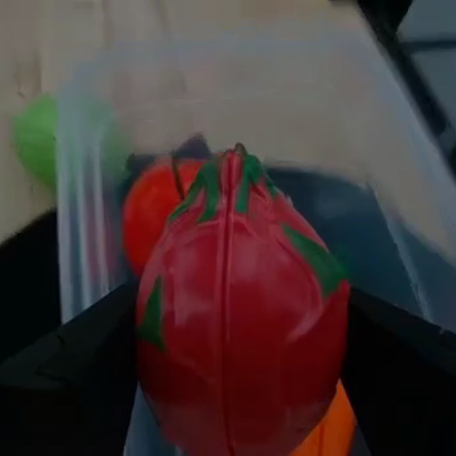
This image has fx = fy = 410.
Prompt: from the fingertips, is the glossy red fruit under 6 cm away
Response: yes

